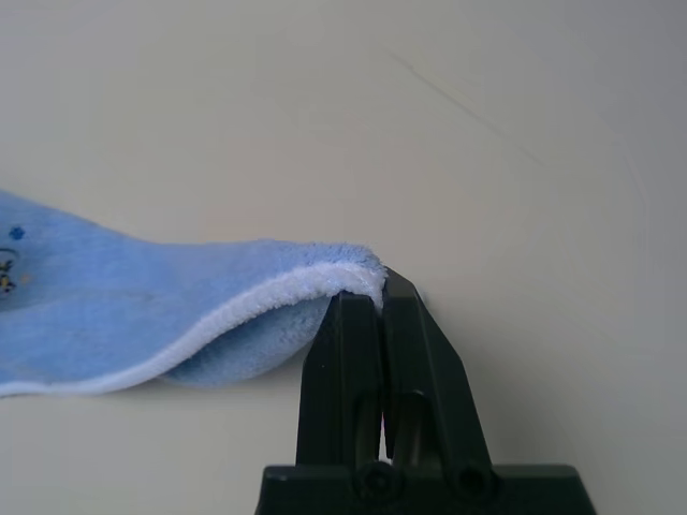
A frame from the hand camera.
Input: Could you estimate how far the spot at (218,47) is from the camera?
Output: 11.0 in
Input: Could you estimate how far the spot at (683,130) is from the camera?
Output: 10.7 in
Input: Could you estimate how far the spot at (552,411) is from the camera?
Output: 8.2 in
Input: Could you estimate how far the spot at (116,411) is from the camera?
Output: 8.3 in
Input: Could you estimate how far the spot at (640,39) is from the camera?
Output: 11.6 in
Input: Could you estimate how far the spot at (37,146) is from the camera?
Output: 9.9 in
